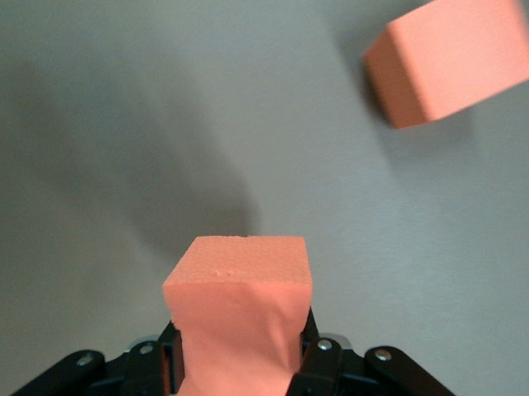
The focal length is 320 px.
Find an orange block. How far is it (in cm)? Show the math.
Position in the image: (237, 292)
Endpoints: (172, 316), (307, 316)
Size in pixels = 307 - 172 = 135 px
Actual size ≈ 5.4 cm
Depth = focal length * actual size / size in pixels = 320 * 5.4 / 135 = 12.8 cm
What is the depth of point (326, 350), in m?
0.112
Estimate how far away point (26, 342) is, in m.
0.259
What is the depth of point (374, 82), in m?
0.231
